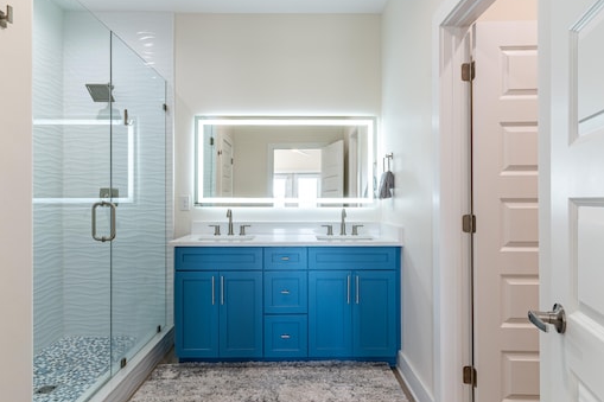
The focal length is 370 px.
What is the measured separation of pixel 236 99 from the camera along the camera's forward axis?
301 centimetres

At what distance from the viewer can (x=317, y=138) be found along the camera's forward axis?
309cm

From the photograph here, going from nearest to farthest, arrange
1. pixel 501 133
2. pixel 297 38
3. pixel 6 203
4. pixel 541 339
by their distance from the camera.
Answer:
pixel 541 339
pixel 6 203
pixel 501 133
pixel 297 38

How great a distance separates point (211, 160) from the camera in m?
3.06

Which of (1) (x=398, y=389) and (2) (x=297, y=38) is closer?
(1) (x=398, y=389)

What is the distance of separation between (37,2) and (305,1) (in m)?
1.74

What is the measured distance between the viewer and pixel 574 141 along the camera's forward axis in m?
0.73

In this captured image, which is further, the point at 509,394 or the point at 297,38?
the point at 297,38

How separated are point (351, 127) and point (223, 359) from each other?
203cm

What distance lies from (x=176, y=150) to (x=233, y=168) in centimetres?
48

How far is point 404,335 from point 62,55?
287 centimetres

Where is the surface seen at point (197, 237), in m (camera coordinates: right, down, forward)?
(-0.81, 0.28, 2.84)

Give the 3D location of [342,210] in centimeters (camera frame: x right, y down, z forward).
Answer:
(33, 8, 301)

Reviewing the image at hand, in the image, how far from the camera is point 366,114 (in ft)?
9.98

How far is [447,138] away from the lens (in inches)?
67.0

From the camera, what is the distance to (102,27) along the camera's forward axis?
7.70ft

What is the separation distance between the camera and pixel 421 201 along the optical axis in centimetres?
203

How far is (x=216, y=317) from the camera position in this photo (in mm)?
2490

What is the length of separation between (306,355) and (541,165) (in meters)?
2.00

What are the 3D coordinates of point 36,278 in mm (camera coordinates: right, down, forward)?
(-1538, 446, 2112)

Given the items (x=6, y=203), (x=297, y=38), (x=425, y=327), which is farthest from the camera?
(x=297, y=38)

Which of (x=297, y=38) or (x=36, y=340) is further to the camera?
(x=297, y=38)

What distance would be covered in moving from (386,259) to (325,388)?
0.90 m
